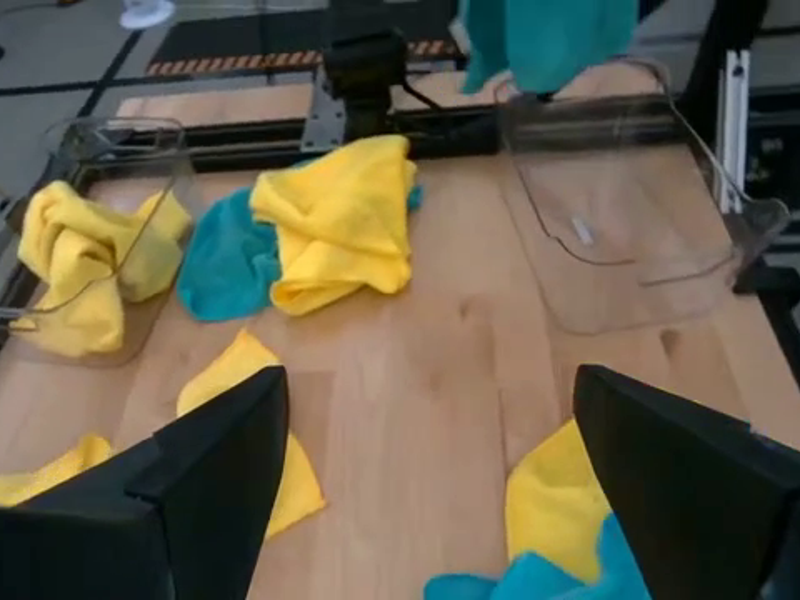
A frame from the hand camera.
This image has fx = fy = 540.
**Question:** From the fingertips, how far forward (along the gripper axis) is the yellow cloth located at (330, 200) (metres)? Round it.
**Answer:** 0.43

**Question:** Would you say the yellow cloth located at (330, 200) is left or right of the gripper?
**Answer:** left

